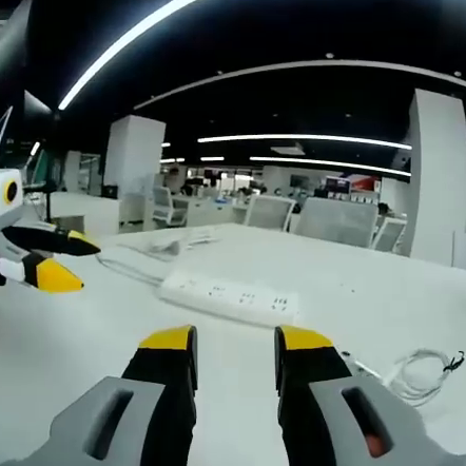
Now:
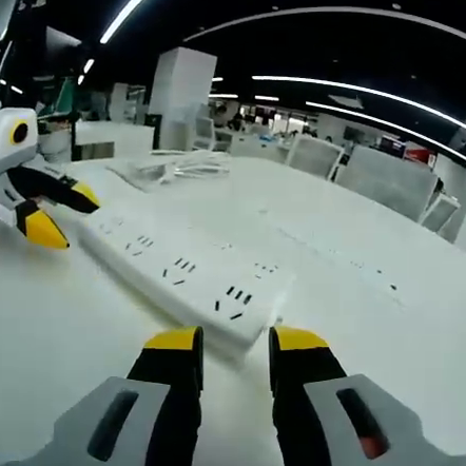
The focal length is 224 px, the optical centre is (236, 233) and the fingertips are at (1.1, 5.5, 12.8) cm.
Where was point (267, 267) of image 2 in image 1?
[279, 298]
